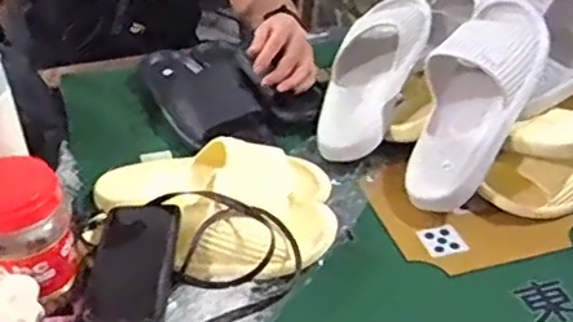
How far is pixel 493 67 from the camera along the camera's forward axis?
81.5 centimetres

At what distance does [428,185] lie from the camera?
82.4 centimetres

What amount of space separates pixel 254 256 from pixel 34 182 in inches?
8.52

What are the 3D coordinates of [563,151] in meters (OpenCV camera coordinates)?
(0.311, -0.010, 0.807)

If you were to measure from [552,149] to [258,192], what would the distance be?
335 mm

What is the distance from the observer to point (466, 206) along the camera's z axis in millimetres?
817

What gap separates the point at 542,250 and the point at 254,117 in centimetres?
38.0

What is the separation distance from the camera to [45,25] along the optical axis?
1243 mm

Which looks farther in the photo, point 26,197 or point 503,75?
point 503,75

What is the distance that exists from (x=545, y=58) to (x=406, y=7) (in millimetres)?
221

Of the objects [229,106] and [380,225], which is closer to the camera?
[380,225]

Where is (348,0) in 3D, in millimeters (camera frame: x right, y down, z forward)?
(121, -311, 1404)

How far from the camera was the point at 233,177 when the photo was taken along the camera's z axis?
78.6 centimetres

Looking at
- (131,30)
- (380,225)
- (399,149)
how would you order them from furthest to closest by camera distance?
1. (131,30)
2. (399,149)
3. (380,225)

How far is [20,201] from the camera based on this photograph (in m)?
0.642

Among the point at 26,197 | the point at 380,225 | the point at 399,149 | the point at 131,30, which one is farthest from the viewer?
the point at 131,30

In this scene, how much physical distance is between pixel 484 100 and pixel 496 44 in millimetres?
65

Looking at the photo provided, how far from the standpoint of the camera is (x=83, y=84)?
104.9 cm

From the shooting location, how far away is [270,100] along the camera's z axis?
37.86 inches

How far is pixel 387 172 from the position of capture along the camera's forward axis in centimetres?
87.0

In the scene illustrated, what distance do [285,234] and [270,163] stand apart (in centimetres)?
13.7

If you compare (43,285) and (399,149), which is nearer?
(43,285)

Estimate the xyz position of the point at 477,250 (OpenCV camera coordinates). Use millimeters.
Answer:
(209, 98, 781)
